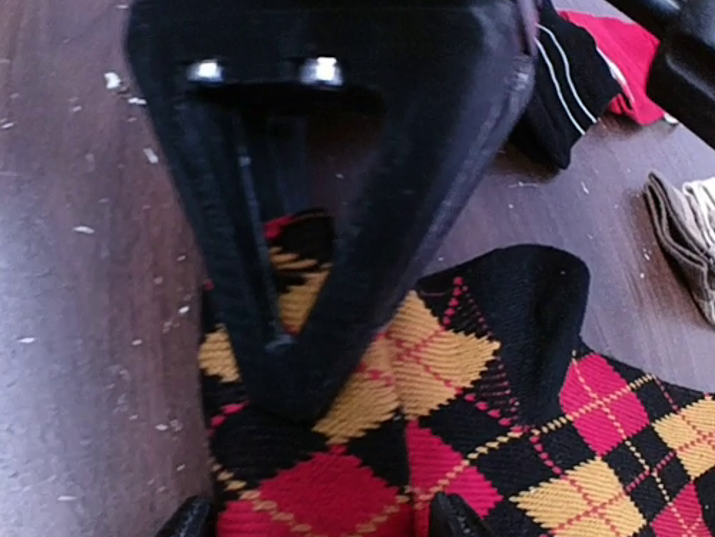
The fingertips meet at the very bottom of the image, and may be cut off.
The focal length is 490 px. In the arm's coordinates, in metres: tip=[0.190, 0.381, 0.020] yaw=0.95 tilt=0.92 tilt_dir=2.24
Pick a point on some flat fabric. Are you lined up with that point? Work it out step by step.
Flat fabric: at (323, 521)
Going straight down, the gripper lands at: (323, 521)
Gap right in the image ≈ -0.006 m
Gap up in the image ≈ 0.001 m
Image right, in the arm's axes = (cos(yaw), sin(yaw)) = (cos(0.95), sin(0.95)) = (0.582, 0.813)
Image up, in the arm's axes = (-sin(yaw), cos(yaw)) = (-0.813, 0.582)
Move = gap right × image right + gap up × image up = -0.006 × (0.582, 0.813) + 0.001 × (-0.813, 0.582) = (-0.004, -0.004) m
Goal = tip + move = (0.190, 0.381) + (-0.004, -0.004) = (0.186, 0.377) m
Length of the move = √((-0.004)² + (-0.004)²) = 0.006 m
Lined up (within 0.02 m)? 0.006 < 0.02, so yes
